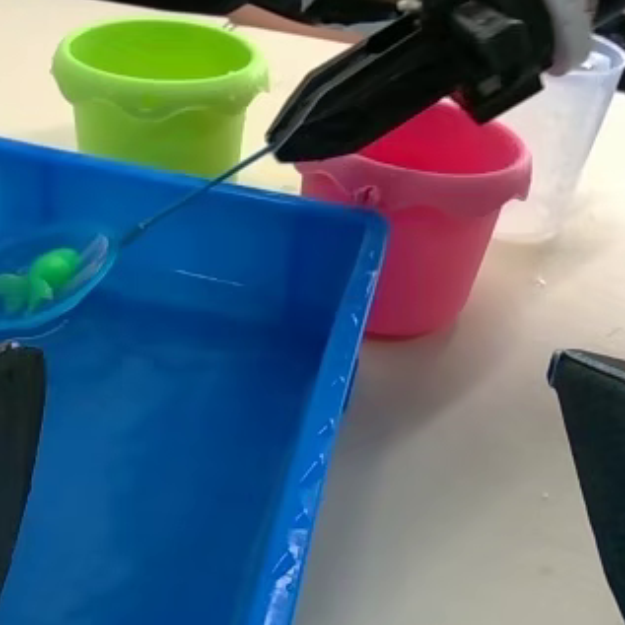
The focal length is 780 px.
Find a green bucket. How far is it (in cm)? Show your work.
Location: (158, 89)
Opposite edges: (51, 70), (244, 108)
Span in pixels = √((244 − 51)² + (108 − 70)²) = 197 px
True span ≈ 9.7 cm
Distance from the camera = focal length × true span ÷ span in pixels = 780 × 9.7 ÷ 197 = 38.4 cm
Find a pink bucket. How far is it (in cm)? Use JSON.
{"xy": [440, 178], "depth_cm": 30.0}
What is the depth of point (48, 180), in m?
0.332
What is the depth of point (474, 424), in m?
0.330
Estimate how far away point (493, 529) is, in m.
0.285
